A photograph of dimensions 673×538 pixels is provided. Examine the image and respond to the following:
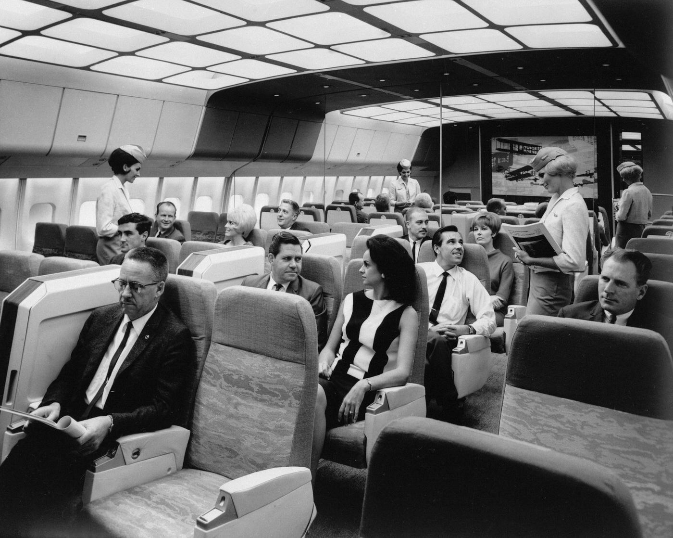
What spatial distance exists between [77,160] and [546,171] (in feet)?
26.5

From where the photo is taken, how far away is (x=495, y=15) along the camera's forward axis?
5.96 m

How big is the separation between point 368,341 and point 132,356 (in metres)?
1.22

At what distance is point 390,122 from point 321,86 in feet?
22.9

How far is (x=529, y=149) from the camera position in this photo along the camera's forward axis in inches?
348

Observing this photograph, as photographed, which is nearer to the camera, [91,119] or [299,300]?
[299,300]

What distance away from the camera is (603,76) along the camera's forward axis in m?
8.49

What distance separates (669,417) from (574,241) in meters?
2.11

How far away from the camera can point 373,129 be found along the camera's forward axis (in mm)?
16734

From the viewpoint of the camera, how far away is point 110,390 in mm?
2340

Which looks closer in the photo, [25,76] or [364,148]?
[25,76]

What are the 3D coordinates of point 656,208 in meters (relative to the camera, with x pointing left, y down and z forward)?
(-4.22, -0.80, 7.20)

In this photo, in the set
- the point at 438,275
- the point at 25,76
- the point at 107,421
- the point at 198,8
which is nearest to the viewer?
the point at 107,421

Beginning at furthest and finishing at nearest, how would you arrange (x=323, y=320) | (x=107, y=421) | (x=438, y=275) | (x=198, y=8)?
(x=198, y=8) > (x=438, y=275) > (x=323, y=320) > (x=107, y=421)

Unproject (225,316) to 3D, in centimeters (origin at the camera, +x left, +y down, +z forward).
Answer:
(47, 20, 232)

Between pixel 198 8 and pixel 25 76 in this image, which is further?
pixel 25 76

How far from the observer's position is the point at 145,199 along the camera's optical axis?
11.6 meters

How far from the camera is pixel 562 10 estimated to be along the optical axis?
5.71 meters

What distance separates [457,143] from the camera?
996 cm

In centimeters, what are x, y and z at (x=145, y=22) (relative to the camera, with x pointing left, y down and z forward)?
(217, -280, 622)

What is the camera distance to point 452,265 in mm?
4109

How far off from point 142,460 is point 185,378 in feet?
1.20

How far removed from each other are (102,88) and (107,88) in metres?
0.10
